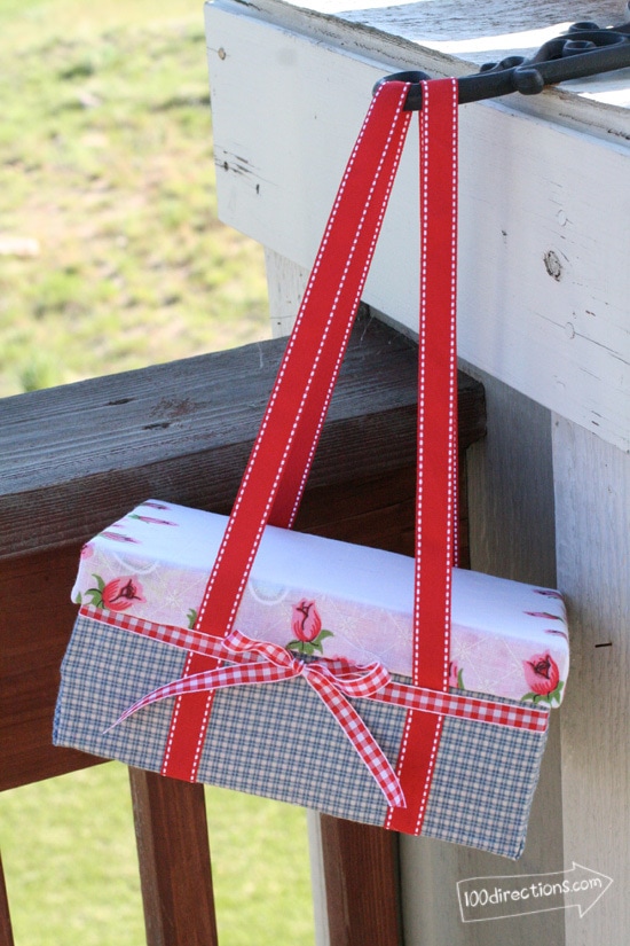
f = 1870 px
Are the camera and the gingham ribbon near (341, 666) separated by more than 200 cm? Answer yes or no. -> no
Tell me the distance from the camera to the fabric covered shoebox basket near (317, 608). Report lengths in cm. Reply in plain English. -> From where the picture was taken, the fabric covered shoebox basket near (317, 608) is about 115.6 cm away.
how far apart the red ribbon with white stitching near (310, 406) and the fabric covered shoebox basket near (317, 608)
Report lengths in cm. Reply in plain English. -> The vector from the red ribbon with white stitching near (310, 406) to the fabric covered shoebox basket near (317, 608) has a length of 14.5 cm.
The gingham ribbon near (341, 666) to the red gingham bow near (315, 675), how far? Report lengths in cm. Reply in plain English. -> Measured point to point, the gingham ribbon near (341, 666) and the red gingham bow near (315, 675) are 1.8 cm apart.
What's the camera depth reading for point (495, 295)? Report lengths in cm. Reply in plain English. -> The distance from the camera to point (495, 295) is 119.6 cm.
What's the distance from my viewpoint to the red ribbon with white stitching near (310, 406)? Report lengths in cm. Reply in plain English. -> The depth of the red ribbon with white stitching near (310, 406) is 122.5 cm.
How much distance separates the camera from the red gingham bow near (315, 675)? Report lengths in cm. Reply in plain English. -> In this image, the depth of the red gingham bow near (315, 675) is roughly 116.2 cm.
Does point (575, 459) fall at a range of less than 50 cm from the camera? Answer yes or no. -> no
